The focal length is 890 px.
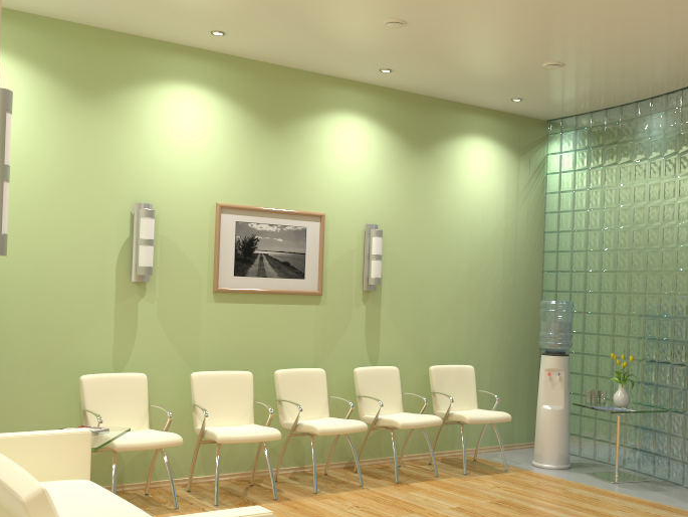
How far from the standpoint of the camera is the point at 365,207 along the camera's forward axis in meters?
7.83

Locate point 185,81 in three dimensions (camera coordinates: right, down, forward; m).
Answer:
(-1.20, -1.34, 6.93)

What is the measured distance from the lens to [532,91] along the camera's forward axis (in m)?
7.84

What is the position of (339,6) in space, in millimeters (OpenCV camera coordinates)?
(-22, -1617, 5799)

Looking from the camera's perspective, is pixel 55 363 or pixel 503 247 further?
pixel 503 247

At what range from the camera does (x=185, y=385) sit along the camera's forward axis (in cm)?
689

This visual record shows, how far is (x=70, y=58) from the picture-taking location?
6456 mm

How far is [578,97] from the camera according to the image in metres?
7.98

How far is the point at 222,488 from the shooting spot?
6774 millimetres

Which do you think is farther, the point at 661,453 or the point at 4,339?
the point at 661,453

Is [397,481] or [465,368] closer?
[397,481]

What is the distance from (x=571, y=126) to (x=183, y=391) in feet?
15.2

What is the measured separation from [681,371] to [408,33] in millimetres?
3608

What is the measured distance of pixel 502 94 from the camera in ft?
26.3

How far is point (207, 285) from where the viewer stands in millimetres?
6999

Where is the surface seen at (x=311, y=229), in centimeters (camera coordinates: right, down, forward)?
(-27, -24, 753)

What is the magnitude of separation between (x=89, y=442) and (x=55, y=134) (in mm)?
2540

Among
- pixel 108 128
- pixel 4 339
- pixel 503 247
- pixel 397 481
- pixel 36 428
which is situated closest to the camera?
pixel 36 428

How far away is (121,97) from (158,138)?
1.29 ft

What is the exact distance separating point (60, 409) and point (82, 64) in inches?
96.2

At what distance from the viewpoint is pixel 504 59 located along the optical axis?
22.5ft

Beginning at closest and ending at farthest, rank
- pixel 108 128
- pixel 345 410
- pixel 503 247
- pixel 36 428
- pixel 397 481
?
1. pixel 36 428
2. pixel 108 128
3. pixel 397 481
4. pixel 345 410
5. pixel 503 247

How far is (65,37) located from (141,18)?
0.58 metres
